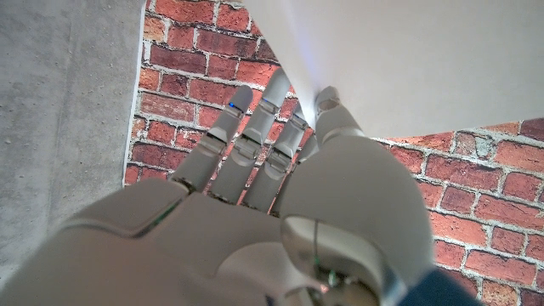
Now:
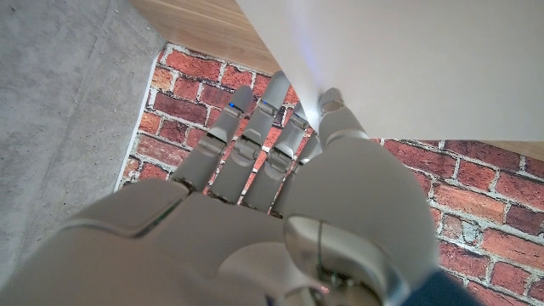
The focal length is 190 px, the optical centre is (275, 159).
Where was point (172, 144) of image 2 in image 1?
[175, 98]
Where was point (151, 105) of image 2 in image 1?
[147, 60]
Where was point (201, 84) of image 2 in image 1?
[195, 30]
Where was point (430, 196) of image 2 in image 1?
hidden
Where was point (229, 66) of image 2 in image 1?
[223, 5]
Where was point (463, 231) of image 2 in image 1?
[476, 147]
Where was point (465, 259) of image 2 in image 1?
[477, 174]
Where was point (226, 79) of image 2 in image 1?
[221, 20]
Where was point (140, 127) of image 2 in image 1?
[140, 85]
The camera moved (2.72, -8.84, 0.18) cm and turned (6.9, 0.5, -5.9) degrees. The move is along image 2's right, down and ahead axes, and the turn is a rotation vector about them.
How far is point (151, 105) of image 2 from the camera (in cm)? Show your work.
In image 1: (147, 60)
Lens distortion: small, but non-square pixels can throw off triangulation
Estimated depth ≈ 61.1 cm
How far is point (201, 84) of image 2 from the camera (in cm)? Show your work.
In image 1: (195, 30)
Lens distortion: small, but non-square pixels can throw off triangulation
Estimated depth ≈ 60.3 cm
